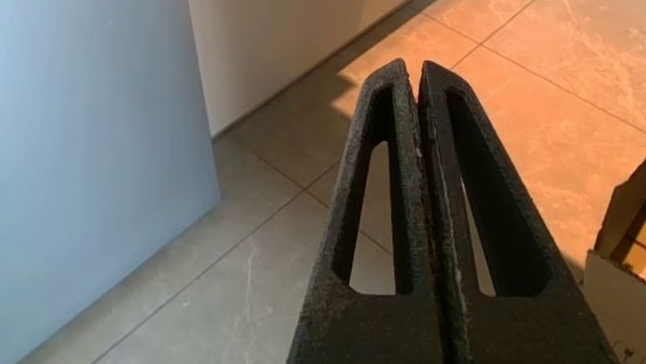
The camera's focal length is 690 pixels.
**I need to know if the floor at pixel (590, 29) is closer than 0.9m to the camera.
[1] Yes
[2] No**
2

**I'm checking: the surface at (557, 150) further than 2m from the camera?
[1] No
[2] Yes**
1

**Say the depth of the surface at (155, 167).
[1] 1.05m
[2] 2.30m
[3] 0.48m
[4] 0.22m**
1

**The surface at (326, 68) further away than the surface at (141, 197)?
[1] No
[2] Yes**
2

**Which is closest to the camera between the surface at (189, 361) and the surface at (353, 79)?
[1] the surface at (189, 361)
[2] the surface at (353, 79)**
1

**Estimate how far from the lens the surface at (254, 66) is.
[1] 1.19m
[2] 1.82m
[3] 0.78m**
1

